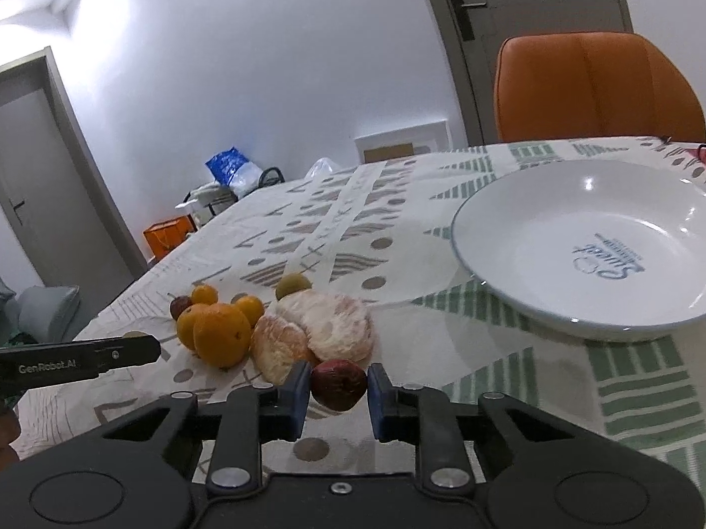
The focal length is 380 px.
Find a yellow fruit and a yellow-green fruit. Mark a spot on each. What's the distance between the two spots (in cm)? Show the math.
Yellow fruit: at (223, 333), depth ≈ 23.4 cm
Yellow-green fruit: at (293, 283), depth ≈ 28.0 cm
Difference across the image ≈ 5.2 cm
Depth difference = 28.0 − 23.4 = 4.6 cm
Total distance = √(difference across the image² + depth difference²) = √(5.2² + 4.6²) = 6.9 cm
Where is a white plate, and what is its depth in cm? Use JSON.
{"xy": [599, 249], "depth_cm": 21.4}
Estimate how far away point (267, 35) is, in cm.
154.1
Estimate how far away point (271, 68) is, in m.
1.644
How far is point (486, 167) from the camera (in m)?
0.389
